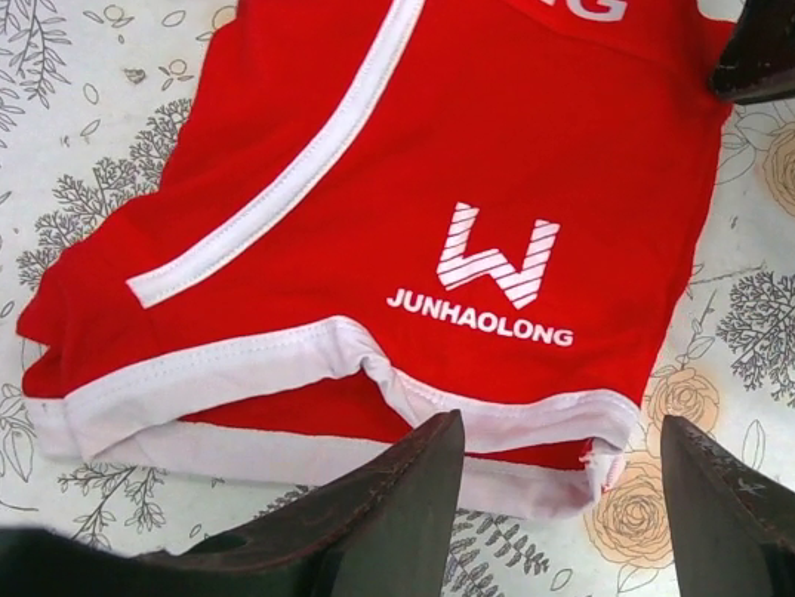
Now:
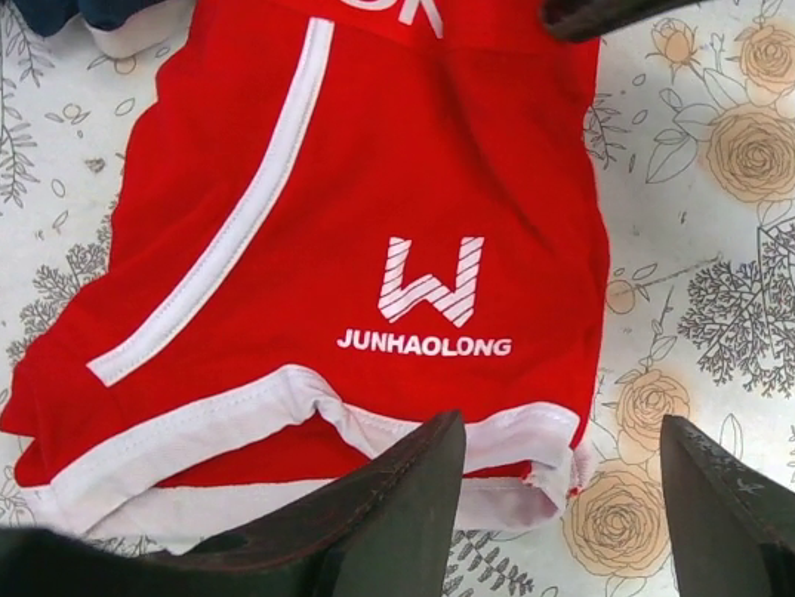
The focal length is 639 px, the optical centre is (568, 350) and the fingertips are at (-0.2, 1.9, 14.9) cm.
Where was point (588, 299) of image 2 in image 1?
[657, 303]
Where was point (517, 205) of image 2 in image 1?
[599, 197]
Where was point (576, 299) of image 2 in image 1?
[645, 302]
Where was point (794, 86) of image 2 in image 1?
out of view
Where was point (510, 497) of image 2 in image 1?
[536, 485]
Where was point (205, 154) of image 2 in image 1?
[281, 85]
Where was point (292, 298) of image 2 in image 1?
[348, 249]
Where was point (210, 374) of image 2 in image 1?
[254, 312]
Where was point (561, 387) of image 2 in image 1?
[621, 381]
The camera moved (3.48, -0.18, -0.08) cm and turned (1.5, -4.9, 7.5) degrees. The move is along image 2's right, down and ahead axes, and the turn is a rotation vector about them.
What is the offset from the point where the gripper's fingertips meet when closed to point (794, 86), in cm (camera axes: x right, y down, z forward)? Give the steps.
Same point in image 1: out of view, so can't triangulate
Depth by eye ≈ 24.9 cm
Right of the camera = (x − centre x) × depth ÷ focal length = (794 − 568) × 24.9 ÷ 639 = 8.8 cm
Down from the camera = (y − centre y) × depth ÷ focal length = (86 − 350) × 24.9 ÷ 639 = -10.3 cm
From the fingertips = (right, down, depth) − fingertips = (8.8, -10.3, 24.9) − (-0.2, 1.9, 14.9) = (9.0, -12.2, 10.0) cm
Would closing now pinch that exact spot? no
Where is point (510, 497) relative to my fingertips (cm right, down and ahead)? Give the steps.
Same point in image 1: (536, 485)
Lens distortion: small
Without the rotation = (536, 485) rotated by (-1.5, 4.9, -7.5) degrees = (610, 502)
Parallax in x = 610 − 510 = 100 px
Pixels from centre = 610 − 568 = 42 px
Depth = (focal length × move right − pixels from centre × move ahead) ÷ parallax = (639 × 3.48 − 42 × (-0.08)) ÷ 100 = (2223.72 − (-3.36)) ÷ 100 = 2227.08 ÷ 100 = 22.3 cm
Right of the camera = (x − centre x) × depth ÷ focal length = (510 − 568) × 22.3 ÷ 639 = -2.0 cm
Down from the camera = (y − centre y) × depth ÷ focal length = (497 − 350) × 22.3 ÷ 639 = 5.1 cm
From the fingertips = (right, down, depth) − fingertips = (-2.0, 5.1, 22.3) − (-0.2, 1.9, 14.9) = (-1.8, 3.2, 7.4) cm
Would closing now pinch that exact spot? no
